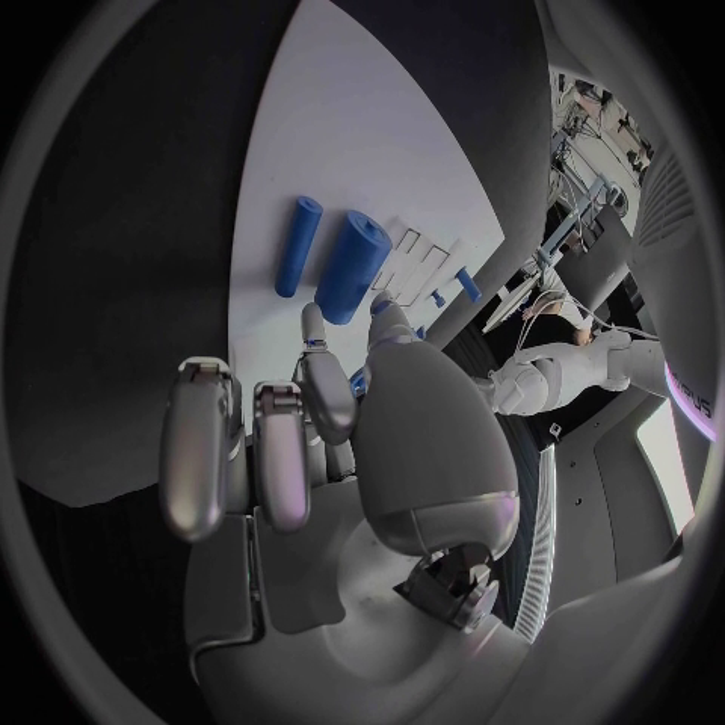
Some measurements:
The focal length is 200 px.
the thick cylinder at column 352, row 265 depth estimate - 11.4 centimetres.
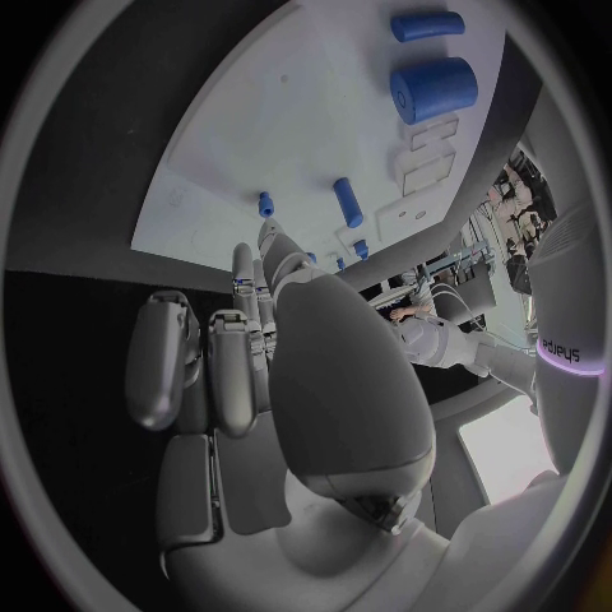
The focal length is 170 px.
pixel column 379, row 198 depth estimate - 19.5 centimetres.
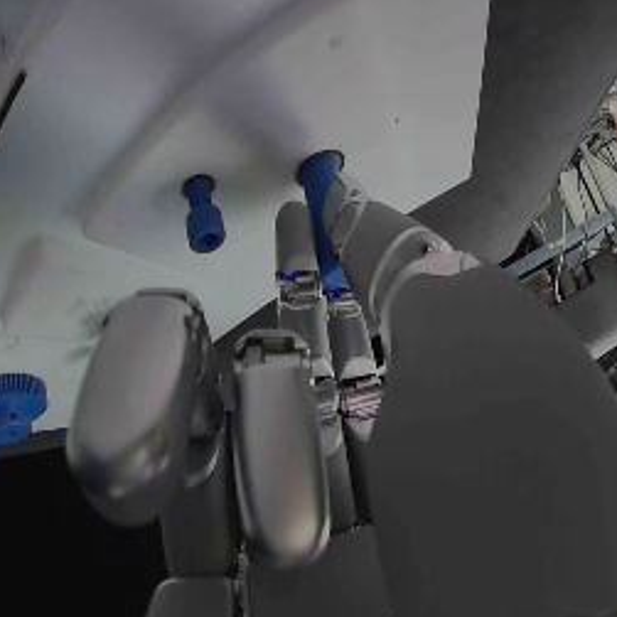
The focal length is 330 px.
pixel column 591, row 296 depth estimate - 105.2 centimetres.
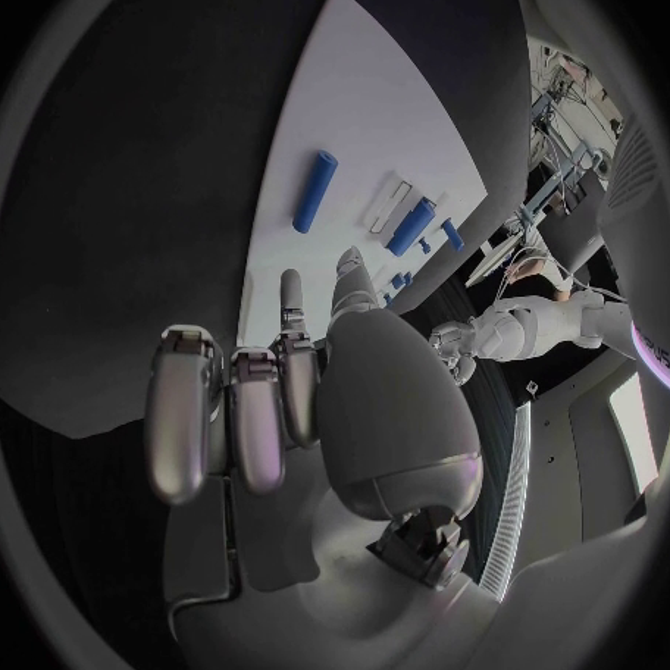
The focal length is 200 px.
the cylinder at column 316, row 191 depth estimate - 11.6 centimetres.
